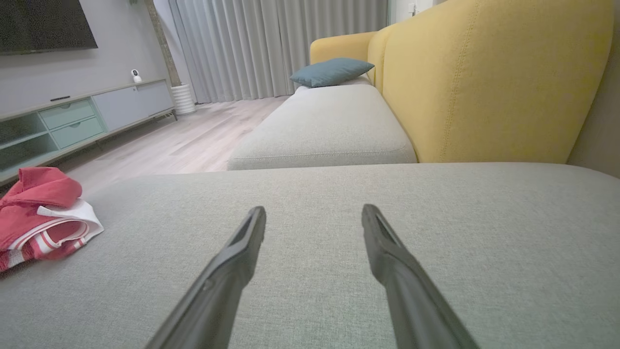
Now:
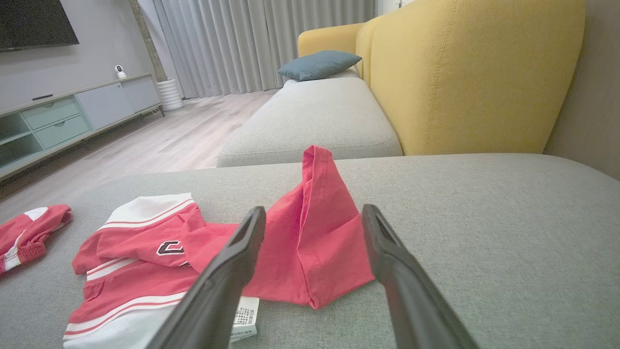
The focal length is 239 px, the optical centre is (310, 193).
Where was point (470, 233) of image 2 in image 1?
[498, 246]
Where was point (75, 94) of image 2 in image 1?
[91, 96]
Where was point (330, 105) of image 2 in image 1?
[342, 111]
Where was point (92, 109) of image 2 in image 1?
[107, 111]
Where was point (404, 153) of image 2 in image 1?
[418, 160]
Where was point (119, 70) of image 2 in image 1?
[135, 74]
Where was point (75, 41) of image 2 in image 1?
[94, 46]
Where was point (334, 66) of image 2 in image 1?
[346, 73]
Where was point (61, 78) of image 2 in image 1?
[78, 81]
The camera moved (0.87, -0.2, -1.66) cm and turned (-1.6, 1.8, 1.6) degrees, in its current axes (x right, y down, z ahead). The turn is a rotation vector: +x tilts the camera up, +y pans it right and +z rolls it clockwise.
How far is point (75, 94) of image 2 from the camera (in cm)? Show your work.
Match in image 1: (91, 96)
Lens distortion: too large to triangulate
Estimated depth ≈ 187.1 cm
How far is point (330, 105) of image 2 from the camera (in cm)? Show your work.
Match in image 1: (342, 111)
Lens distortion: small
With the camera's turn undone = (342, 111) rotated by (1.6, -1.8, -1.6) degrees = (332, 103)
Parallax in x = 332 − 330 = 2 px, too small to triangulate
Estimated depth ≈ 90.3 cm
